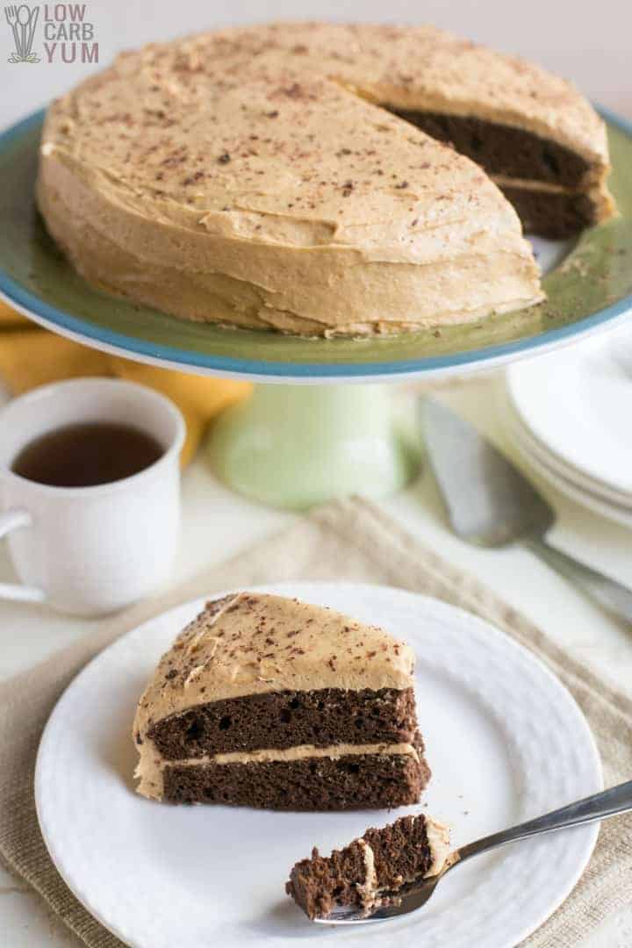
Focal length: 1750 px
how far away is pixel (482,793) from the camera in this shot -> 64.3 centimetres.
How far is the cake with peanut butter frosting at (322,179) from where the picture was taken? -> 72.9 centimetres.
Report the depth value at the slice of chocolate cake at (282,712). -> 64.5 centimetres.
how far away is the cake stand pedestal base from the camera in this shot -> 82.9 centimetres.
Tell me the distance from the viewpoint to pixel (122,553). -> 73.8 centimetres.
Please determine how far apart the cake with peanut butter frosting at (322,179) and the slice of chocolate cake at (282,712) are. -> 22.7 centimetres.
